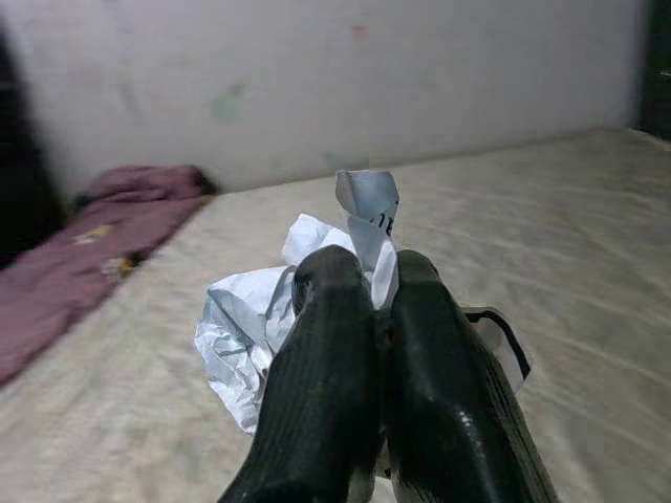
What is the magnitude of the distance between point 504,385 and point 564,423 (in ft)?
1.49

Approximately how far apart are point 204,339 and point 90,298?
91.9 cm

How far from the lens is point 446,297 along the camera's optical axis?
0.237 ft

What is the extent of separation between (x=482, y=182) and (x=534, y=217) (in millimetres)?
212

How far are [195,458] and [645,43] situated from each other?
4.270ft

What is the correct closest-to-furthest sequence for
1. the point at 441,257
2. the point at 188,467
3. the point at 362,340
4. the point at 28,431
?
the point at 362,340 < the point at 188,467 < the point at 28,431 < the point at 441,257

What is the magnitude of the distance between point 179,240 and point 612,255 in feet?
3.12

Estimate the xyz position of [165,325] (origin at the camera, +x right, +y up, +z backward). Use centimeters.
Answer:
(-30.5, -13.7, -76.6)

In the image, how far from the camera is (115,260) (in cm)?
100.0

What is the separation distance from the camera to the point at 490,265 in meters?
0.72

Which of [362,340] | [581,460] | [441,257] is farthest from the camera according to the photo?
[441,257]

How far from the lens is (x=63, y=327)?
32.70 inches

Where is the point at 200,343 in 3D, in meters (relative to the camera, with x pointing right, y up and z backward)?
(-0.038, -0.027, -0.122)

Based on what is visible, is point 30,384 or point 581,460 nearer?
point 581,460

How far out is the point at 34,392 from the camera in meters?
0.68

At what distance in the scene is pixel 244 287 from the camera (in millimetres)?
117

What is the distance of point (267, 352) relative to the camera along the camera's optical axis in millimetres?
109

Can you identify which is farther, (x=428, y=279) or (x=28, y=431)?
(x=28, y=431)

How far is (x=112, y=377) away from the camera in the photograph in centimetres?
66.5

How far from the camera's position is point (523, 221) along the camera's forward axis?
829mm

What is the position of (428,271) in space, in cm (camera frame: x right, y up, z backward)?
(1.7, -0.4, -7.9)

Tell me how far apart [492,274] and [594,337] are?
190mm

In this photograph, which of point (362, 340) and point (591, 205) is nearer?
point (362, 340)
